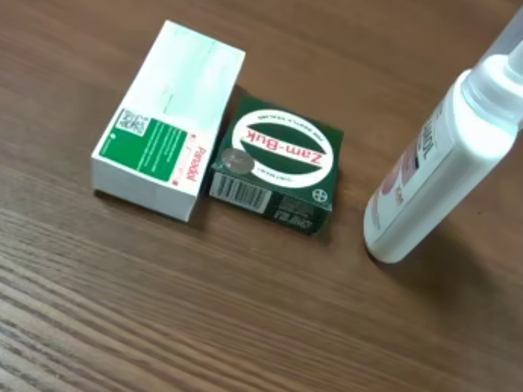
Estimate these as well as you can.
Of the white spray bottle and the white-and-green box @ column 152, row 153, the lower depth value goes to the white spray bottle.
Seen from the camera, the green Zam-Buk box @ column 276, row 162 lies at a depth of 25.6 cm.
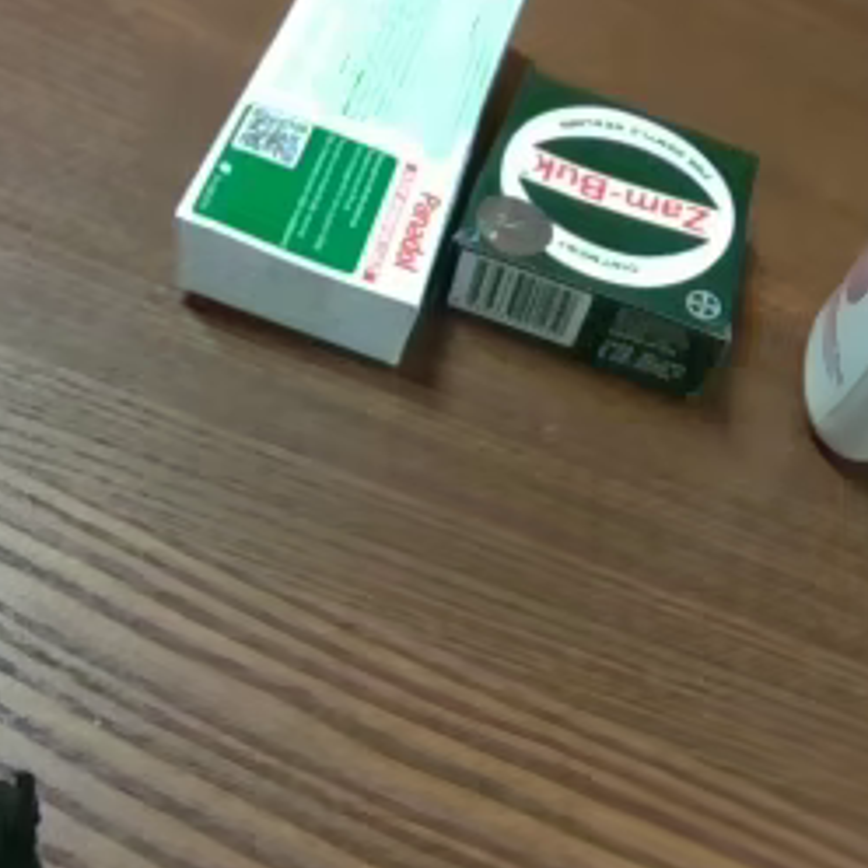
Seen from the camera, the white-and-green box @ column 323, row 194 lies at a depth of 23.6 cm.
